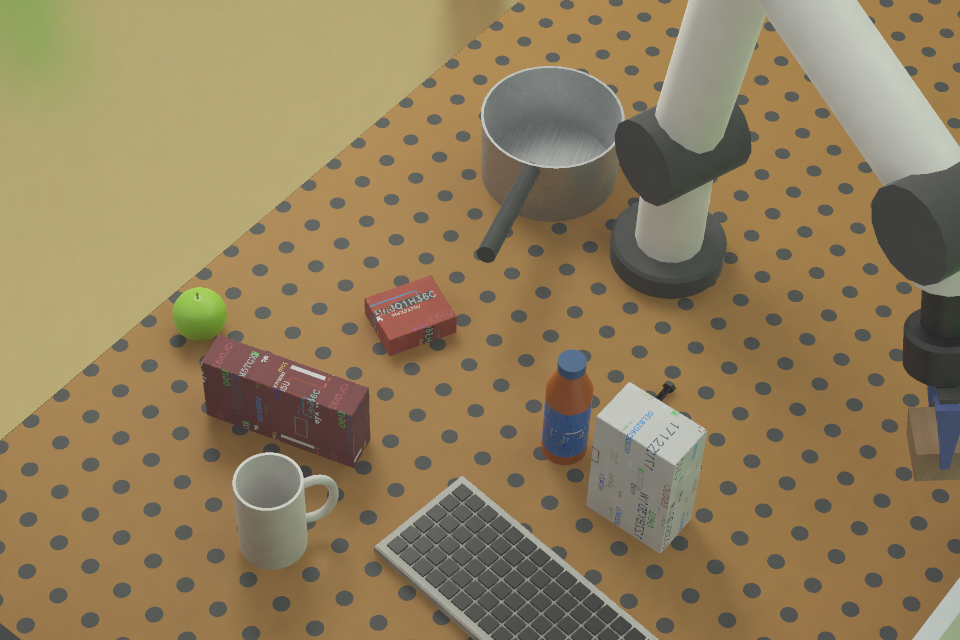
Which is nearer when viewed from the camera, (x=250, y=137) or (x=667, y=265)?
(x=667, y=265)

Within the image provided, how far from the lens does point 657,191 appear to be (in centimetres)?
227.3

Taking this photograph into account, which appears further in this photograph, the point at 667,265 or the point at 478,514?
the point at 667,265

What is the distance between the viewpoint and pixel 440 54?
3744 millimetres

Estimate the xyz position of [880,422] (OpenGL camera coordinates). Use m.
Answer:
(0.443, -0.113, -2.297)

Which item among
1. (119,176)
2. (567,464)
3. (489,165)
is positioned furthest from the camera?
(119,176)

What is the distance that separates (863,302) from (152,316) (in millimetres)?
819

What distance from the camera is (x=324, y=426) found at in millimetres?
2201

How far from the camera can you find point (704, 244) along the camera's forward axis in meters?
2.410

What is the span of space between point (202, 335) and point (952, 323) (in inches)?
32.62

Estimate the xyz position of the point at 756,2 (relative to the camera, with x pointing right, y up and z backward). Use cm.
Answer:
(27.2, 31.2, -204.0)

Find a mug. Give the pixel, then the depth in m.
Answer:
(280, 525), 2.096 m

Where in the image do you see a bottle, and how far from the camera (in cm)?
(567, 410), 217.3 cm

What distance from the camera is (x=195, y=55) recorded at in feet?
12.226

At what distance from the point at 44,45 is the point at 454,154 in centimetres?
144.0

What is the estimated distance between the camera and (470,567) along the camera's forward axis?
2.143 meters

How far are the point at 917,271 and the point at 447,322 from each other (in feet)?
1.971

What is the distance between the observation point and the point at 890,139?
1926mm

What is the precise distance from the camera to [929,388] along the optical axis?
2121mm
